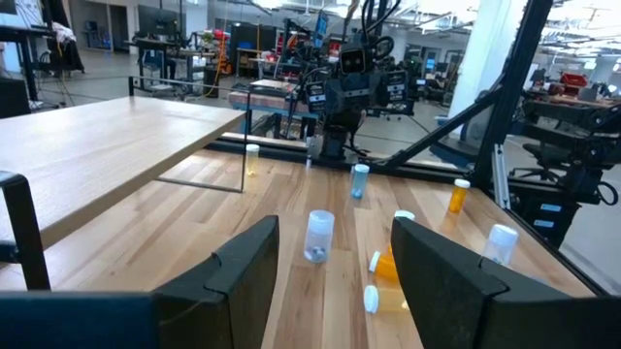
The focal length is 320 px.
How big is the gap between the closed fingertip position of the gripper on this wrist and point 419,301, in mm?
35

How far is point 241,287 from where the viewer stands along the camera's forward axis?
0.065m

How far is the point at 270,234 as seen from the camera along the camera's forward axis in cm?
8.9

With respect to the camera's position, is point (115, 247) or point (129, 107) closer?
point (115, 247)

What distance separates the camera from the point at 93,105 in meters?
0.425

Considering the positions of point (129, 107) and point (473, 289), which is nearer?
point (473, 289)

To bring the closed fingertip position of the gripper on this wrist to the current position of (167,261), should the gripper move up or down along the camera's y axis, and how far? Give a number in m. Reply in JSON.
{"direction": "down", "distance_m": 0.080}

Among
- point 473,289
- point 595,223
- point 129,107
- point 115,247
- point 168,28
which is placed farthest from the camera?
point 168,28

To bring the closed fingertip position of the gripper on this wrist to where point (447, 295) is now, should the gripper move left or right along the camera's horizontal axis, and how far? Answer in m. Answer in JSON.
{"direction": "right", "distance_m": 0.021}

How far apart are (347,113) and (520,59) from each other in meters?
0.364

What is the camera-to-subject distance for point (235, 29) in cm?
408.0

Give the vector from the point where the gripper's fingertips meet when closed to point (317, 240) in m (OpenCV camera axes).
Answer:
(-0.004, 0.060, 0.282)

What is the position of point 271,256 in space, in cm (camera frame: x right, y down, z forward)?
(-1.2, 2.3, 9.0)

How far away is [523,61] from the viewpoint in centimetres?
63.2

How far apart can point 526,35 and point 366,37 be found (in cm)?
31.6

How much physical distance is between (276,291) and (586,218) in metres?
2.617

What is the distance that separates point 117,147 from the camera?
294 millimetres

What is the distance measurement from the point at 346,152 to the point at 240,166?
260 mm

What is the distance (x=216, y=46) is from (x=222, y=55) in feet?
0.562

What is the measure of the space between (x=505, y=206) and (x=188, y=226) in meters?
0.613

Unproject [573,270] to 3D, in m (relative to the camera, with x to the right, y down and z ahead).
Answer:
(0.382, 0.137, 0.454)

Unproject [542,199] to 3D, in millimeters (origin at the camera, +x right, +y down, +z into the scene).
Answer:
(542, 52, 732)

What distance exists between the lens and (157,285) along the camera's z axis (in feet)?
1.088

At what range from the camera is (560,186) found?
29.73 inches

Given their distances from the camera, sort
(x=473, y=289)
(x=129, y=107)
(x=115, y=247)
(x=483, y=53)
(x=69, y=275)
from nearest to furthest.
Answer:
(x=473, y=289) < (x=69, y=275) < (x=115, y=247) < (x=129, y=107) < (x=483, y=53)

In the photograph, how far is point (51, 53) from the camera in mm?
3856
